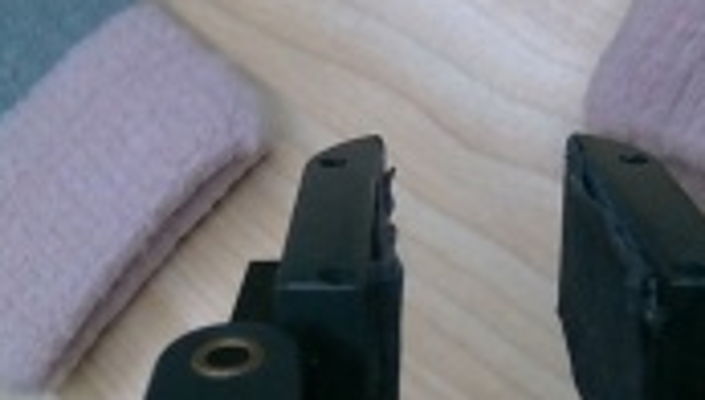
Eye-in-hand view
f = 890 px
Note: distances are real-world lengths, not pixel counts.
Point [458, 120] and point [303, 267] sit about 4.8 in from each other.
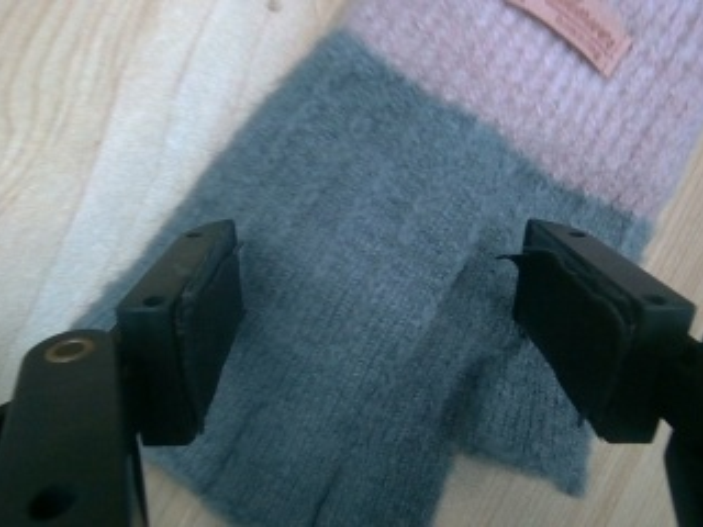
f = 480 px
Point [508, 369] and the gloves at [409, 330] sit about 0.9 in from each other.
